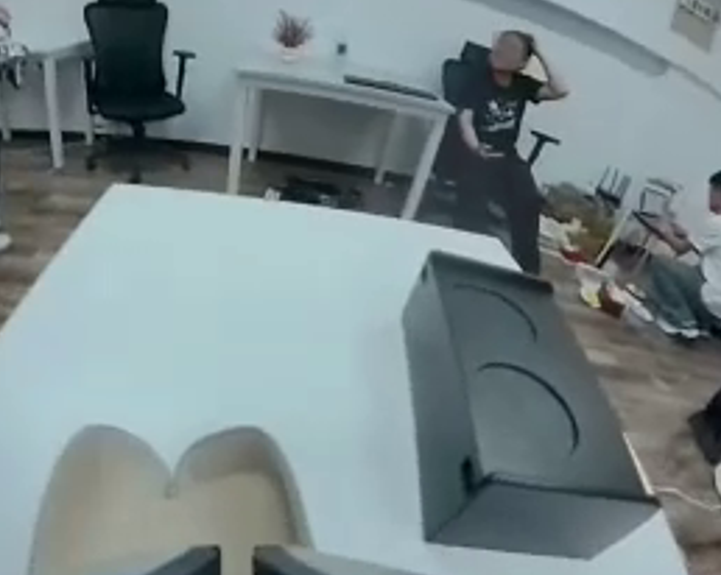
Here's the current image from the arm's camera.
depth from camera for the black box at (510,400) The depth is 29.5 centimetres.
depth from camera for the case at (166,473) The depth is 22.8 centimetres.
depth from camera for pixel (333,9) The depth is 227.9 centimetres.
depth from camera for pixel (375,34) The depth is 238.9 centimetres.
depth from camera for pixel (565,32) The depth is 246.4 centimetres.
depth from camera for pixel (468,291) The depth is 39.8 centimetres.
